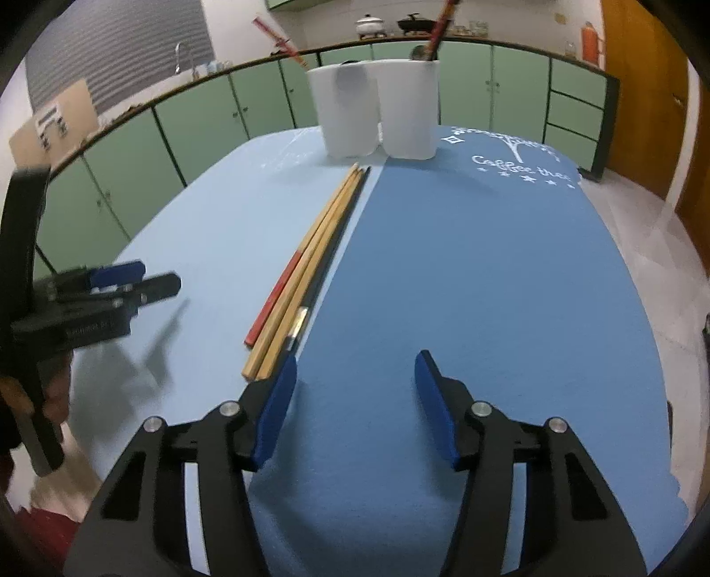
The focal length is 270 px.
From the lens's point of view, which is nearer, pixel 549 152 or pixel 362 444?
pixel 362 444

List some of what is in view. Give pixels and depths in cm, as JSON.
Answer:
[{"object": "dark blue mat", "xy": [466, 275], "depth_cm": 16.7}]

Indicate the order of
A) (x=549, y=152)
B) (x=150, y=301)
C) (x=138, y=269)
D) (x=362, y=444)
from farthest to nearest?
1. (x=549, y=152)
2. (x=138, y=269)
3. (x=150, y=301)
4. (x=362, y=444)

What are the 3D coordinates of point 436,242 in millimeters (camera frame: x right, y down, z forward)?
(59, -35, 191)

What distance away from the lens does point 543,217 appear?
19.8cm

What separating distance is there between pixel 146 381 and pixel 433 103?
36.9 centimetres

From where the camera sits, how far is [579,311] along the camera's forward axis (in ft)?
0.440

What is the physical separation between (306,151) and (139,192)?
4.146 feet

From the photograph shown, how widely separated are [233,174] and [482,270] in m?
0.358

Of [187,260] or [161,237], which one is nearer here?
[187,260]

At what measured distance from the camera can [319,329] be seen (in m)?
0.155

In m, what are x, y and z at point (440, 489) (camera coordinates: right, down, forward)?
(0.037, 0.086, 0.090)

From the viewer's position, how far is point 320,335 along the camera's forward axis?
0.153m

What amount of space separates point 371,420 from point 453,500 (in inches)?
2.19

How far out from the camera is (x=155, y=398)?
5.21 inches

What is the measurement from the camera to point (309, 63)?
1.528 meters

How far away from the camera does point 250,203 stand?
10.70 inches

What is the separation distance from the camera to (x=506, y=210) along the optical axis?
8.21 inches
